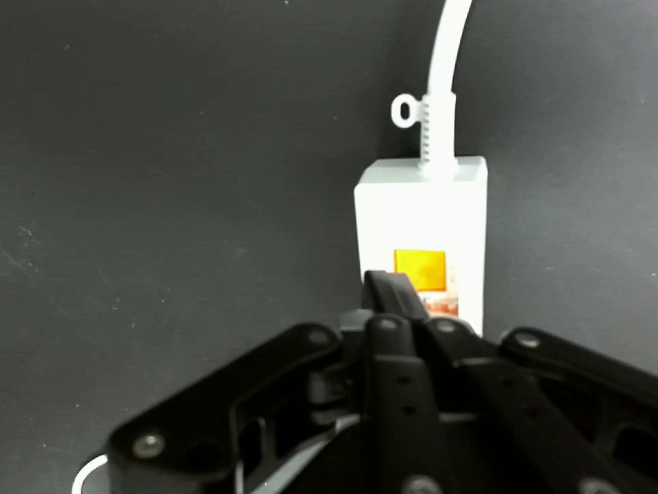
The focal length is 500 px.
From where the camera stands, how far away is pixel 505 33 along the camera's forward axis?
20.0cm

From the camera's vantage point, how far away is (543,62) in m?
0.20

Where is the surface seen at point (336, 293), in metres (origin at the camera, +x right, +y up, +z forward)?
(0.004, -0.025, 0.276)

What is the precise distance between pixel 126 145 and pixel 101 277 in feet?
0.33

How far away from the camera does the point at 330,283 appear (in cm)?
27.4

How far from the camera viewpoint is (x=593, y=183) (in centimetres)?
21.3

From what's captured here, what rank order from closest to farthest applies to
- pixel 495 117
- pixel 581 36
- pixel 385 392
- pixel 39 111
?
pixel 385 392 < pixel 581 36 < pixel 495 117 < pixel 39 111

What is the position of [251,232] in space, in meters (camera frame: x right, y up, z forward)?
(-0.043, 0.008, 0.275)

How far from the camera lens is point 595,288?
232 millimetres

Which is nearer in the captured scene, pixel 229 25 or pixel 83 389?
pixel 229 25

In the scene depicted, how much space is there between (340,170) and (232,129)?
0.06 meters

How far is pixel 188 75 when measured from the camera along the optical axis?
0.809 feet

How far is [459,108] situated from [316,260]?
0.10 m

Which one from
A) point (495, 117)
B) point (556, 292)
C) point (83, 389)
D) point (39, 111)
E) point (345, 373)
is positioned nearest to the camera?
point (345, 373)

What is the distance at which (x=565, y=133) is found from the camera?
8.22 inches

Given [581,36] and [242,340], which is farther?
[242,340]

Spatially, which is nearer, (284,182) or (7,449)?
(284,182)

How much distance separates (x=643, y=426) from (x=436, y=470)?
5.6cm

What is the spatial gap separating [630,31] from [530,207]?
7.3cm

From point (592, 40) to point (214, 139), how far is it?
0.17 m

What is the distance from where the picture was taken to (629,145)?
0.20 m

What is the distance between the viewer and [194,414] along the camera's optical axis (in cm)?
9.2

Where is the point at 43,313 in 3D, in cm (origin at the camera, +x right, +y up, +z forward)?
(-21.1, -4.9, 35.9)
